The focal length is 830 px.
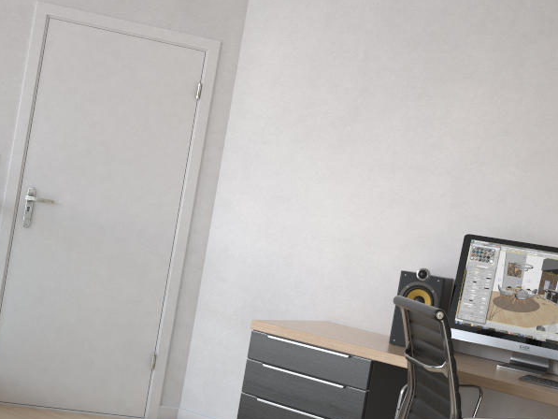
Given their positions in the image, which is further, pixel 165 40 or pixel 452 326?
pixel 165 40

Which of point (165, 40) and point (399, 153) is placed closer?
point (399, 153)

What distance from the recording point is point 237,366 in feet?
14.5

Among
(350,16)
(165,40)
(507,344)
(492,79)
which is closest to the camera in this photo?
(507,344)

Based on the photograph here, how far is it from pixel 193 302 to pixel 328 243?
0.92 meters

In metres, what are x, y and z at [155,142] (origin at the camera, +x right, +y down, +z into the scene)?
(-0.67, -0.36, 4.60)

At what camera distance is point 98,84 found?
4552 millimetres

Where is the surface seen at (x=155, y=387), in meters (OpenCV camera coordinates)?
(-0.68, 0.98, 4.59)

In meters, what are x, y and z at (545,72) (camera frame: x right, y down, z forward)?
(1.18, -0.61, 3.65)

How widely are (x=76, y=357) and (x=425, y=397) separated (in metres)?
2.27

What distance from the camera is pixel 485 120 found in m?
3.78

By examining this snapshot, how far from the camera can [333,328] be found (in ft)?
12.6

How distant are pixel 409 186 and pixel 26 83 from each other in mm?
2089

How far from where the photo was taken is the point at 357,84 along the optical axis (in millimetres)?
4205

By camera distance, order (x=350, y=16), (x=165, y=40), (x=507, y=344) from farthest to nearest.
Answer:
(x=165, y=40) → (x=350, y=16) → (x=507, y=344)

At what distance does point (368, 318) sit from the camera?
13.1 feet

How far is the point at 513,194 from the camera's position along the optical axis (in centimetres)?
366

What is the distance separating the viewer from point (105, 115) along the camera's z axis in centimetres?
456

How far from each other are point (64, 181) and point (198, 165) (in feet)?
2.34

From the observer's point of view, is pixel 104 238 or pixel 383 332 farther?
pixel 104 238

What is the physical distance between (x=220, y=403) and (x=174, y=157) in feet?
4.47

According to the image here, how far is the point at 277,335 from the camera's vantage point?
3582 mm

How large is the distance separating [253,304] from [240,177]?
0.70 m
